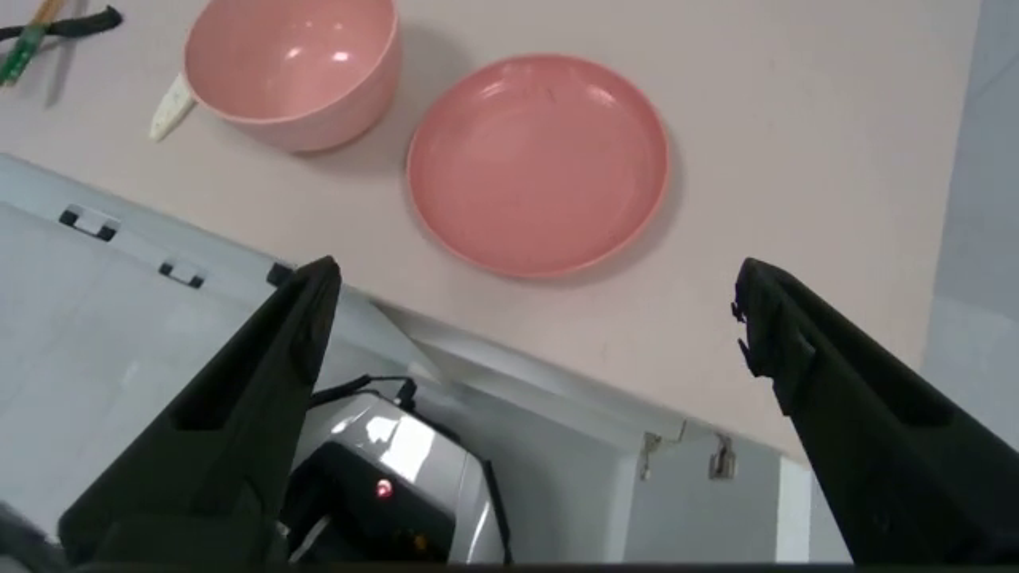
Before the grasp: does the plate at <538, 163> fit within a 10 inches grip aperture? Yes.
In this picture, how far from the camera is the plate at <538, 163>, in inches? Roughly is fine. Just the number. 14
